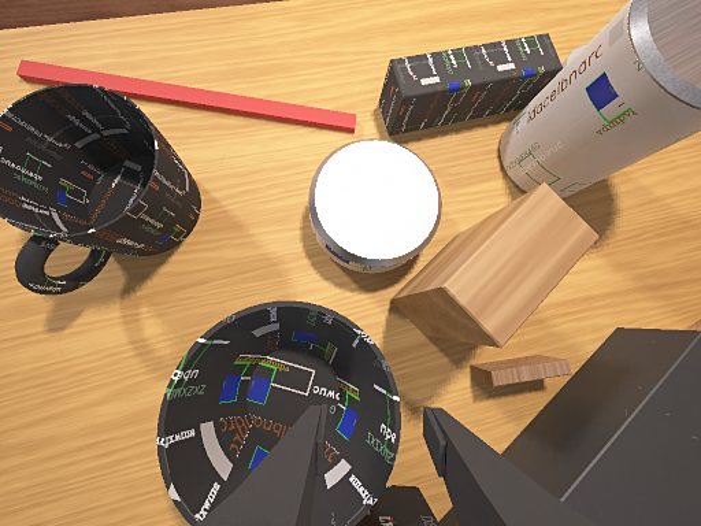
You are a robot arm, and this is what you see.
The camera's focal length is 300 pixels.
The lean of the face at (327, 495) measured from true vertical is 24°.
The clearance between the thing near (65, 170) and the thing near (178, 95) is 4.2cm.
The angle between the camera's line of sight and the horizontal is 79°.
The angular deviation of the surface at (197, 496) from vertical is 19°.
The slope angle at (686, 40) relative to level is 0°.
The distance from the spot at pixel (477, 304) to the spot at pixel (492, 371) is 8.7cm.
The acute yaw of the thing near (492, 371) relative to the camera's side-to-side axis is 7°.
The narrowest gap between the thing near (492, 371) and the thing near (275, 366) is 7.1cm.
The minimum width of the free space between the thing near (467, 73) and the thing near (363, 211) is 2.4cm.
